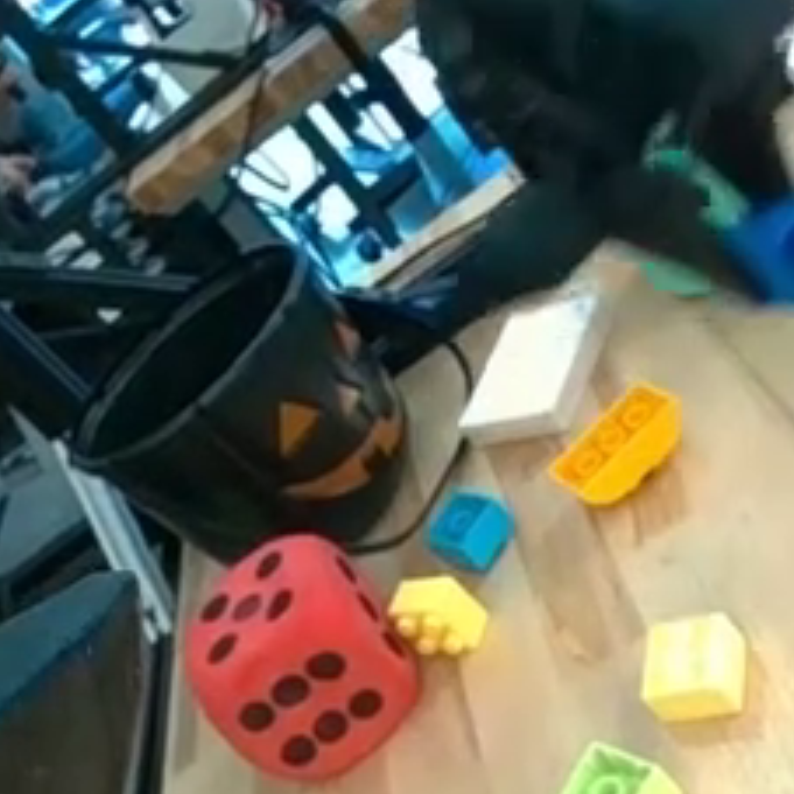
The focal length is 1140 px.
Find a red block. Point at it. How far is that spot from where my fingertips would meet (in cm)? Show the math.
Where the fingertips would meet: pixel (536, 631), depth: about 10.9 cm
Red block: pixel (295, 652), depth: about 49.2 cm
Ahead = object depth - fingertip depth = 49.2 - 10.9 = 38.3 cm
Right of the fingertips: about -6.7 cm
Down from the fingertips: about 7.4 cm
Straight-line distance = sqrt(ahead^2 + right^2 + down^2) = sqrt(38.3^2 + (-6.7)^2 + 7.4^2) = 39.6 cm
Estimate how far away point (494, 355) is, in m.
0.678
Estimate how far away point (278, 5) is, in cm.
182.5
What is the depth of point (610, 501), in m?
0.536
